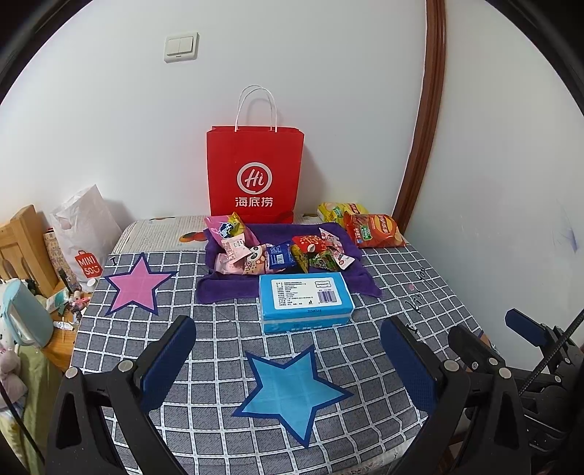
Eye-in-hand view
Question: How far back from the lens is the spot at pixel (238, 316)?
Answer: 15 in

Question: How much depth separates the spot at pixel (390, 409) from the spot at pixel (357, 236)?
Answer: 12 in

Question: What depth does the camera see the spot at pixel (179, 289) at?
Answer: 16 in

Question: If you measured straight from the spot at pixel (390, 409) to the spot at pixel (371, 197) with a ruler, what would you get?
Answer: 28 in

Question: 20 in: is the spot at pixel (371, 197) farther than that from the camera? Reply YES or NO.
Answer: YES

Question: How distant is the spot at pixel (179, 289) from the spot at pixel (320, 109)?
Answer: 23 in

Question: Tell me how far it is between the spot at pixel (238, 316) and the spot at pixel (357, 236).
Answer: 15 in

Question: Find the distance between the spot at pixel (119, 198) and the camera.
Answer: 21 in

